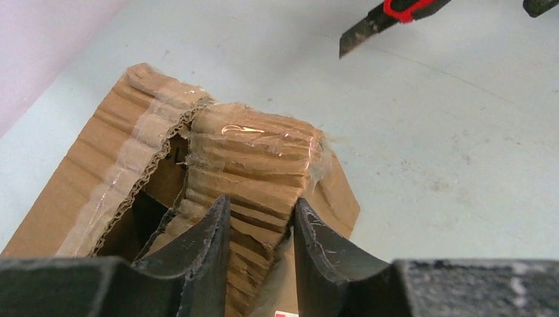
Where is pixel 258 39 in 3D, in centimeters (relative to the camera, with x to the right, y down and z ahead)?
(-3.0, -16.9, 45.5)

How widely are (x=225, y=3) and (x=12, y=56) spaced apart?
14.06 inches

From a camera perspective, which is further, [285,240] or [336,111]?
[336,111]

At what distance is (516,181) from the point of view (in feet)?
0.970

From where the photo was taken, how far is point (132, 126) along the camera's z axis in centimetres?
15.8

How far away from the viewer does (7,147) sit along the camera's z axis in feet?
1.716

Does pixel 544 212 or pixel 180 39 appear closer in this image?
pixel 544 212

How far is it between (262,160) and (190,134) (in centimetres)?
4.2

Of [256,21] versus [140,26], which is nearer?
[256,21]

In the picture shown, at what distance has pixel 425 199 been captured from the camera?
31.1cm

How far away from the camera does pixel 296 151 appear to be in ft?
0.456

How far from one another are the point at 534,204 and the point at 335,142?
0.189m

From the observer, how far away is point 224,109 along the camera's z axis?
0.517 ft

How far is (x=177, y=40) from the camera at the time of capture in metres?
0.505

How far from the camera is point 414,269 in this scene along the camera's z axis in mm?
34

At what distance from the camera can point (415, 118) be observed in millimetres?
345

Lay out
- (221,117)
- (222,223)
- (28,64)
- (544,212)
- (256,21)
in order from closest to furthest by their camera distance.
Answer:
(222,223)
(221,117)
(544,212)
(256,21)
(28,64)

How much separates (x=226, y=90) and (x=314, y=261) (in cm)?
38.6

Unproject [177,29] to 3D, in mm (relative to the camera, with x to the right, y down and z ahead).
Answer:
(-167, -210, 516)

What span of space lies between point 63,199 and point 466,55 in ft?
1.306

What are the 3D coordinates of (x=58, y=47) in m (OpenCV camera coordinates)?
(-0.389, -0.195, 0.545)

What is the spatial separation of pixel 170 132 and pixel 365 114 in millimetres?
262

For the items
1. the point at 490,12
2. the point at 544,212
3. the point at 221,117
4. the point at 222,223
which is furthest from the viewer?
the point at 490,12
